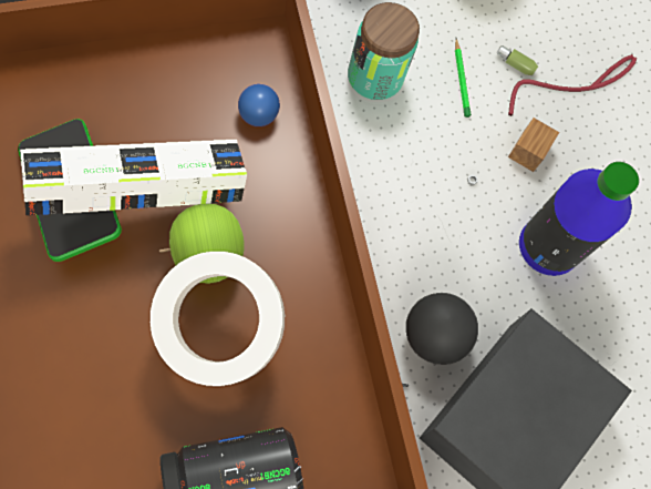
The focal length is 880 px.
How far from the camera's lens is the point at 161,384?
0.81 metres

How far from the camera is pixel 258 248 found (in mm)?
867

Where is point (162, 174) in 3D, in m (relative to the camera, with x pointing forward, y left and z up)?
(0.777, 0.145, 0.062)

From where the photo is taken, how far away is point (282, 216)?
2.890ft

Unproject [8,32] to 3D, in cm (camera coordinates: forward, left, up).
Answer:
(87.5, 32.0, 21.4)

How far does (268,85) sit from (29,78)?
0.25 m

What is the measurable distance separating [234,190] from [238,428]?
218 millimetres

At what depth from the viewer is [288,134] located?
35.90 inches

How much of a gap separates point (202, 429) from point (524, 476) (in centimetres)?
28.5

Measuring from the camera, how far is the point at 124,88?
0.91 metres

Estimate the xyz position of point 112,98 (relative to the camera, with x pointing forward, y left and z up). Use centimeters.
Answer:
(90.4, 22.1, 15.2)

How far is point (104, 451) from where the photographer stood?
0.79m

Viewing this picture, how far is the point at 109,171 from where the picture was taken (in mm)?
766

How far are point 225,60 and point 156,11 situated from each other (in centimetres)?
8.7

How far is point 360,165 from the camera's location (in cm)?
91.2

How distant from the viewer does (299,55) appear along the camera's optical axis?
91.5 cm
